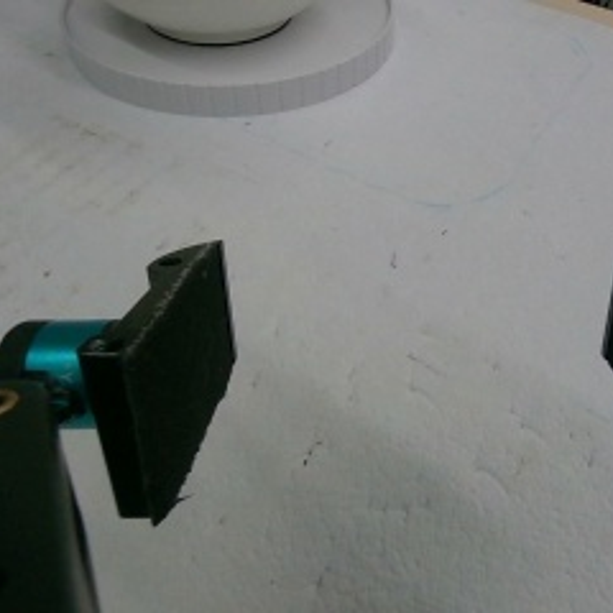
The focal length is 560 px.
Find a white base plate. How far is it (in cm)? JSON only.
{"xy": [279, 72], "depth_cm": 24.7}
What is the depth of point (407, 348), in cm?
17.2
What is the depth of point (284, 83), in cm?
24.4
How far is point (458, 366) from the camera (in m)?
0.169
